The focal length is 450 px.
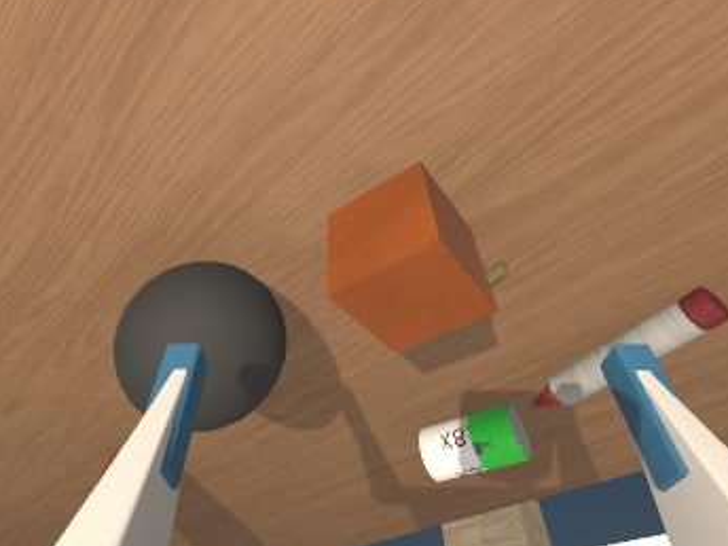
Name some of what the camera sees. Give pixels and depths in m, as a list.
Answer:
- cube [405, 261]: 0.140 m
- battery [475, 443]: 0.288 m
- marker [652, 331]: 0.230 m
- ball [214, 322]: 0.154 m

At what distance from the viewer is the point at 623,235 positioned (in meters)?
0.20

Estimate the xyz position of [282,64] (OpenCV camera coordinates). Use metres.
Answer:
(-0.026, -0.065, 0.134)

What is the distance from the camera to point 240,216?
0.582 feet

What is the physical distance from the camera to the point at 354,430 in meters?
0.32

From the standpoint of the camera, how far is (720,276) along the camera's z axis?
21.9 cm

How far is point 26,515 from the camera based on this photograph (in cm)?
43.7

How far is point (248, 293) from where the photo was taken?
0.552ft

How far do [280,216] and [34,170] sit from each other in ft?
0.30

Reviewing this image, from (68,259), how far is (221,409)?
100 mm

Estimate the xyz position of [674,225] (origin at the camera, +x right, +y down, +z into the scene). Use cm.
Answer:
(12.6, -2.0, 19.4)

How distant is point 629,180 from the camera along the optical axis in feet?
0.57

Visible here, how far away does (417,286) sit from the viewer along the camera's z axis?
149mm

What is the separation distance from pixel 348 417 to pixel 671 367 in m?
0.20
